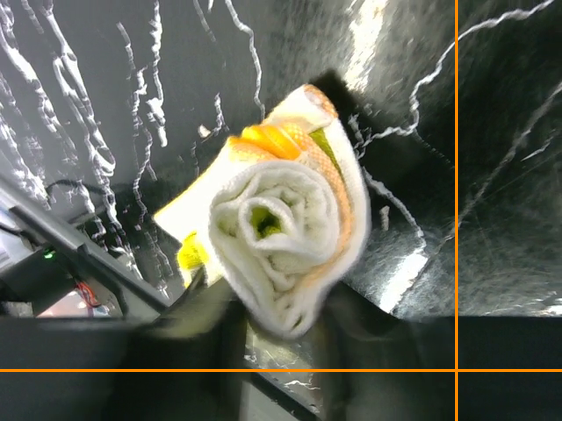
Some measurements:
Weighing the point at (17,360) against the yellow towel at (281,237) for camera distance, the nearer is the point at (17,360).
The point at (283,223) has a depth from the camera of 10 cm.
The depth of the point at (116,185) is 24 cm.
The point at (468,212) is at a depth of 11 cm.
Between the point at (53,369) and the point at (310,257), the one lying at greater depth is the point at (310,257).
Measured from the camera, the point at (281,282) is 10 cm away.
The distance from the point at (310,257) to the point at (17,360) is 8 cm.
